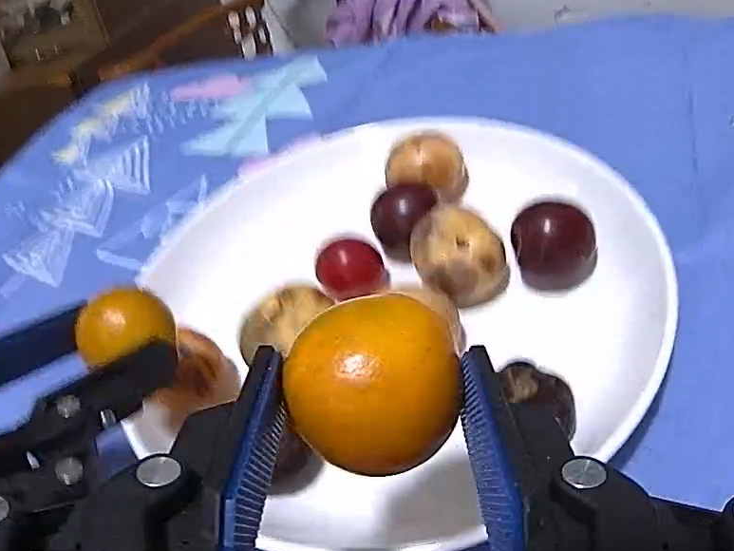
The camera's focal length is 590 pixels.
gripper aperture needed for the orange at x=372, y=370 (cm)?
3.5 cm.
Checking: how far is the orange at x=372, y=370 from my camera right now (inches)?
4.2 in.
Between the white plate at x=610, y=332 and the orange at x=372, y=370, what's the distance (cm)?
16.3 cm.
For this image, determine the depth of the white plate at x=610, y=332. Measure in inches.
9.2 in.
